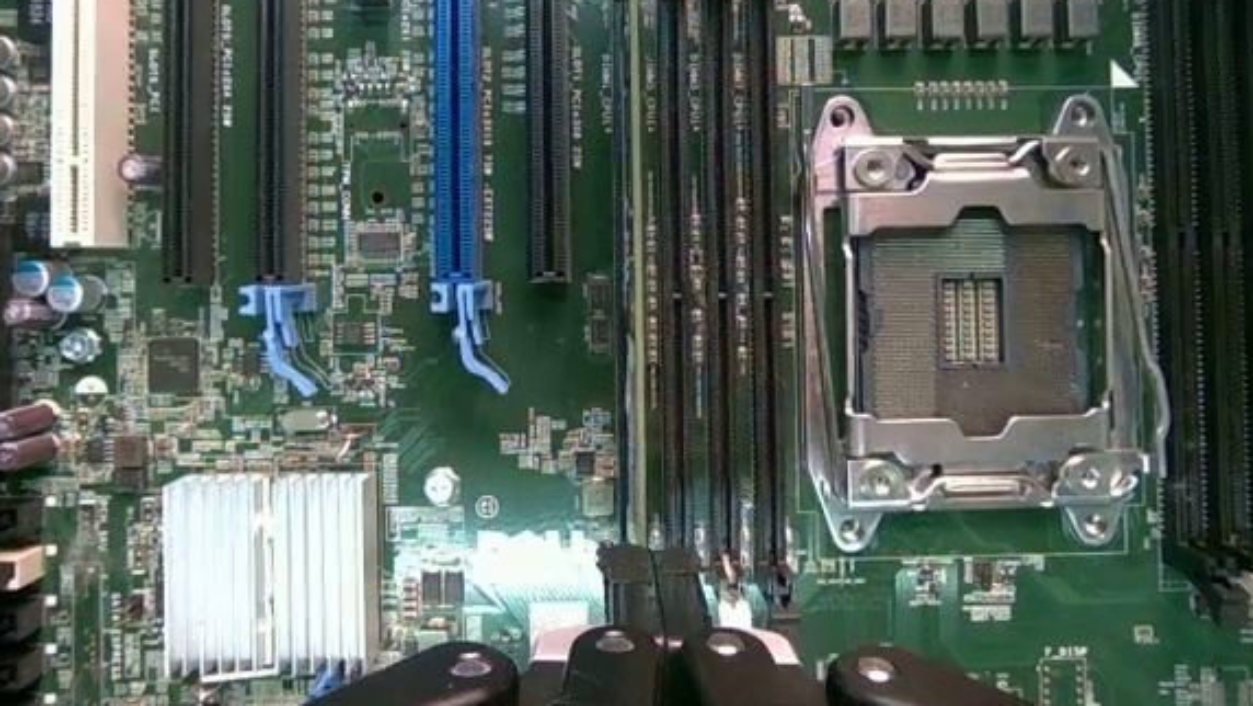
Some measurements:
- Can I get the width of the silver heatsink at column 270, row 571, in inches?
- Something like 1.8 inches.
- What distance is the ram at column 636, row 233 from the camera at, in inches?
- 7.7 inches or so.
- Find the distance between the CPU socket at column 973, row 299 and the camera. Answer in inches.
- 7.8 inches, roughly.
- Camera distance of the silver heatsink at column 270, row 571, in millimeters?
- The depth is 188 millimeters.
